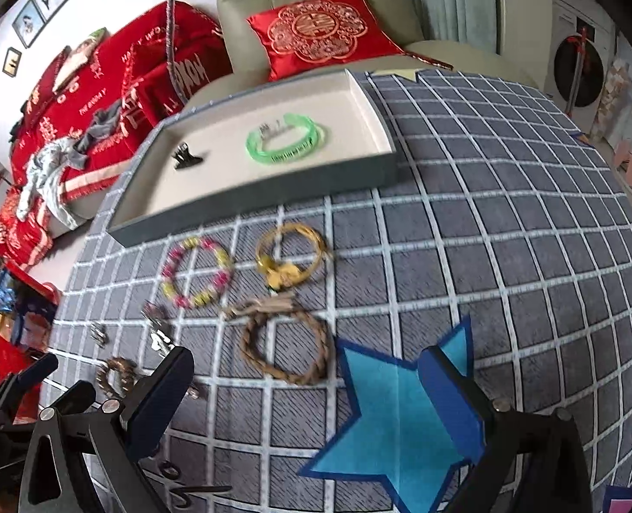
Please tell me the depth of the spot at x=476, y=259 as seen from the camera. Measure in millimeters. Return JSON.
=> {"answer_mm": 162}
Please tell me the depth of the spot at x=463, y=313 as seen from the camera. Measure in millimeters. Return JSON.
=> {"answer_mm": 146}
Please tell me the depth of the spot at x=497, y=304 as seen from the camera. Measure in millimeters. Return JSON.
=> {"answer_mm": 142}
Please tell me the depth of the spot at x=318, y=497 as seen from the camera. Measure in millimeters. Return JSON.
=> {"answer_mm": 105}
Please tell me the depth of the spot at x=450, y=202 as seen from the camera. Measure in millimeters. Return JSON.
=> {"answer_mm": 190}
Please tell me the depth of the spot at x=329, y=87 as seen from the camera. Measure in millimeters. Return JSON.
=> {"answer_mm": 310}
